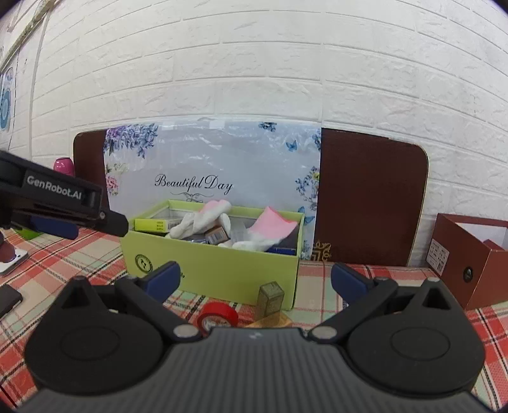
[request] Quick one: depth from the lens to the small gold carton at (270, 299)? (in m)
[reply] Approx. 0.246 m.
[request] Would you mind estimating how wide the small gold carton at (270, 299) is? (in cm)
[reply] Approx. 3.0 cm.
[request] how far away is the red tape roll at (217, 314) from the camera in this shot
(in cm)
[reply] Approx. 23.6 cm.
